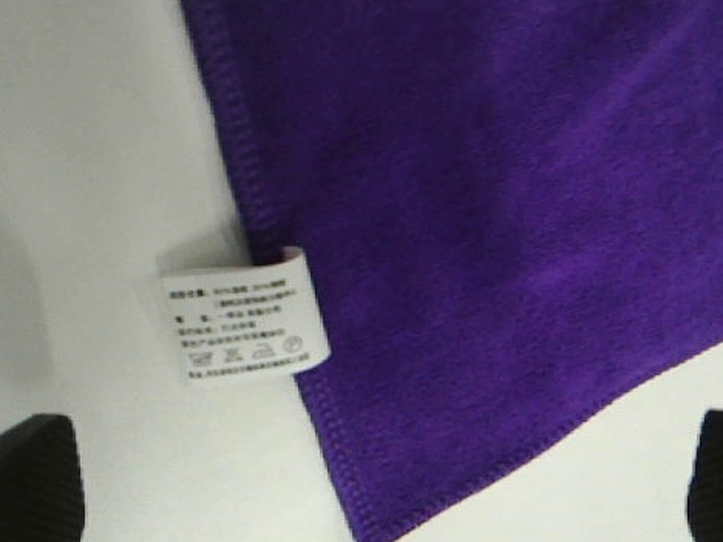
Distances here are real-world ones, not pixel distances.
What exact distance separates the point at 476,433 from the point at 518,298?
0.115 feet

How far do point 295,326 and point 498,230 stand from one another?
5.5 cm

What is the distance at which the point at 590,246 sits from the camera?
0.630 feet

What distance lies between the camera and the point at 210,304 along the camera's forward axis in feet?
0.490

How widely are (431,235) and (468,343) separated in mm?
30

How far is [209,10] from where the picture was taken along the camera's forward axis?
140 millimetres

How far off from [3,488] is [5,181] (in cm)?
5.6

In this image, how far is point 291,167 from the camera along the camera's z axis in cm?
15.2

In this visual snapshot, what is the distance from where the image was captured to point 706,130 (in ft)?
0.659

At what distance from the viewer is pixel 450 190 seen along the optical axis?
0.558 feet

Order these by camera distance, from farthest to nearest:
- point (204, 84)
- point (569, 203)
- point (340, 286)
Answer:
point (569, 203) → point (340, 286) → point (204, 84)

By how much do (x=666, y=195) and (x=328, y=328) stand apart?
0.100 m

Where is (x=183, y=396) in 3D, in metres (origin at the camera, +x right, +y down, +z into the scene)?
(-0.036, 0.025, 0.154)

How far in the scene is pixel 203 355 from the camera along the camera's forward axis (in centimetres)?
15.3

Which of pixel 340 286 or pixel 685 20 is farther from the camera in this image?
pixel 685 20

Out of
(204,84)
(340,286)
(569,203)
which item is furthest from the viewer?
(569,203)

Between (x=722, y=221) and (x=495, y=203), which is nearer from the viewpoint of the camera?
(x=495, y=203)

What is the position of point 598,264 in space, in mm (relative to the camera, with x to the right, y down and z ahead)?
(61, -2, 194)

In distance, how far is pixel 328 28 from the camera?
0.150 metres

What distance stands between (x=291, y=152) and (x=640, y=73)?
0.305 feet

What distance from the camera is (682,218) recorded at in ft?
0.669

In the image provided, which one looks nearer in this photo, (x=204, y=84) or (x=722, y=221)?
(x=204, y=84)

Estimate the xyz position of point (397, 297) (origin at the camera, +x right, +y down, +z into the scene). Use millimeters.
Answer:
(8, 6, 170)
